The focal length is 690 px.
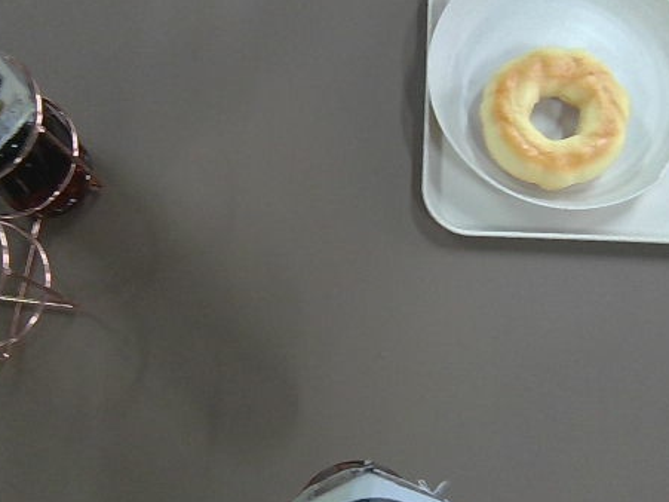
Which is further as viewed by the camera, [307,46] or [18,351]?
[307,46]

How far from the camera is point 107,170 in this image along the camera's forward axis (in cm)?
51.6

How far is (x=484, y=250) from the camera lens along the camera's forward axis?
1.658 ft

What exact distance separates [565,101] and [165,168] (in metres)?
0.302

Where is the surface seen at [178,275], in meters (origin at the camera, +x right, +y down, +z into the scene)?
(-0.112, 0.018, 0.498)

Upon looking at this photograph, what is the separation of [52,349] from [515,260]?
337mm

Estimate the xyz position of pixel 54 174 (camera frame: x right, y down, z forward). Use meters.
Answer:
(-0.181, -0.049, 0.448)

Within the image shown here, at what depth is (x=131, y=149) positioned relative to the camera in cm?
52.0

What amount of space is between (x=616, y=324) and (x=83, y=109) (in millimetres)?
424

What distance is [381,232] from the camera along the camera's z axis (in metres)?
0.508

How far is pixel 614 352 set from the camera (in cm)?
48.8

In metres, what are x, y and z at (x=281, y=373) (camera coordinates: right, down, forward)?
(-0.038, 0.086, 0.482)

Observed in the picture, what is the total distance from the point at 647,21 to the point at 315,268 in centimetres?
32.4

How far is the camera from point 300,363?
484mm

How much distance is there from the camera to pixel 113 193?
1.678 ft

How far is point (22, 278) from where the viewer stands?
493 millimetres

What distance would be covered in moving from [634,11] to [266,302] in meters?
0.364

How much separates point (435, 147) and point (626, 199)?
14.2 centimetres

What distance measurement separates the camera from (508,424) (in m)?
0.475

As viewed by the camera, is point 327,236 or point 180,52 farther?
point 180,52
